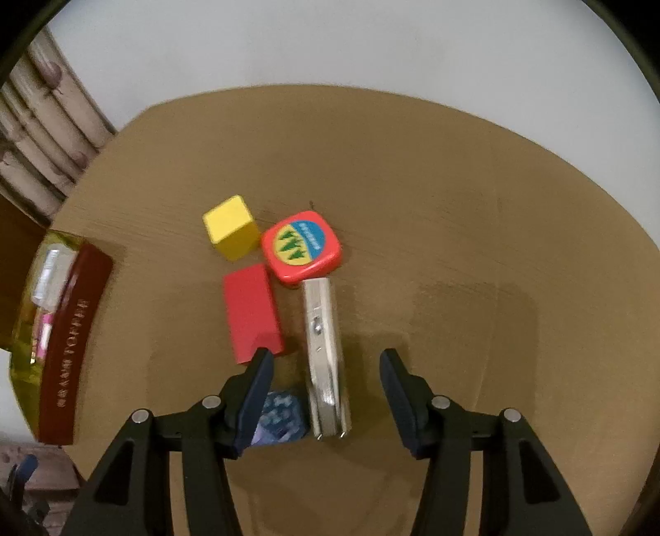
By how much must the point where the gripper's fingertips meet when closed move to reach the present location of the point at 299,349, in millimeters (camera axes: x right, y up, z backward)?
(-18, -8, -31)

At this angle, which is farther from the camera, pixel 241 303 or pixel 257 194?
pixel 257 194

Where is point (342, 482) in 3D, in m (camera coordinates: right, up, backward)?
(0.011, -0.129, -0.124)

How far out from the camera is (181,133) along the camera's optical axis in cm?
30.2

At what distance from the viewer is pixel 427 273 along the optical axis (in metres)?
0.169

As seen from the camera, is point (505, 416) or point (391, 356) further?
point (391, 356)

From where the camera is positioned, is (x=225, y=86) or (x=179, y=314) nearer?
(x=179, y=314)

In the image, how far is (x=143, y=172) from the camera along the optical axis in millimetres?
279

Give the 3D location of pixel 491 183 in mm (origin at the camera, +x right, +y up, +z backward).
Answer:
(158, 93, -190)

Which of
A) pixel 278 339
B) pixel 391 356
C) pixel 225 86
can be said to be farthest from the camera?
pixel 225 86

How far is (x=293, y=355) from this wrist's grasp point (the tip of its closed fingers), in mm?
39

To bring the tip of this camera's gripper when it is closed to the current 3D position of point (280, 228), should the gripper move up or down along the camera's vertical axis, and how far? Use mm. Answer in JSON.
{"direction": "up", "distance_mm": 74}

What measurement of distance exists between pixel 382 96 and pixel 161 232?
315 mm

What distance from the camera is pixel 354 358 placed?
0.154m

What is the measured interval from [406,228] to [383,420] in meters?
0.137

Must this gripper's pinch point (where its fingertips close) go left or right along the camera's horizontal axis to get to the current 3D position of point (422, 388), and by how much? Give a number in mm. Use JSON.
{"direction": "right", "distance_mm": 35}

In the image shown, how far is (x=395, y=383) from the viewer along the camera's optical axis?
0.303 feet

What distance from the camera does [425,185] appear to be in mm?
197

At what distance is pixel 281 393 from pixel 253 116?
12.91 inches

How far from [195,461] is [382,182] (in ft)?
0.726

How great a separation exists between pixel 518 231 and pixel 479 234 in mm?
44

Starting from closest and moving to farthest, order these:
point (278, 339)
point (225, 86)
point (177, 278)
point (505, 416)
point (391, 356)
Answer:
point (505, 416) < point (391, 356) < point (278, 339) < point (177, 278) < point (225, 86)

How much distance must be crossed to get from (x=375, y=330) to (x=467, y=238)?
10.3 cm

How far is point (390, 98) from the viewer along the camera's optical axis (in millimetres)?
259

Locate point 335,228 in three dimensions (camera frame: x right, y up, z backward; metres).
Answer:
(0.008, 0.040, -0.190)

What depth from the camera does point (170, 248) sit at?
210 millimetres

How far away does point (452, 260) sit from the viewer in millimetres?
169
